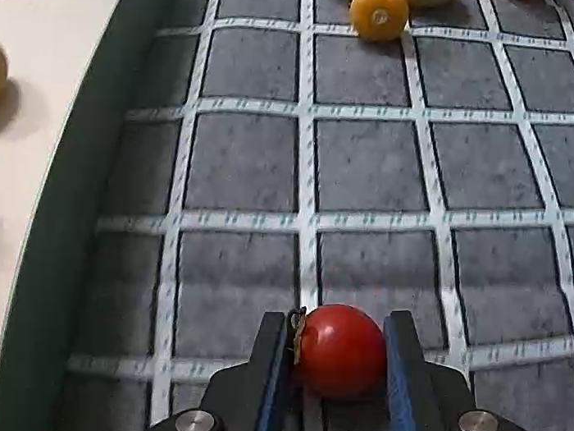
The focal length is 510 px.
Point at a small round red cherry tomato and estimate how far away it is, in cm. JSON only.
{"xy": [342, 352], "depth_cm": 11.0}
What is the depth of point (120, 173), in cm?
14.9
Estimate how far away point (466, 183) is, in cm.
15.9
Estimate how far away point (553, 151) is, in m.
0.169
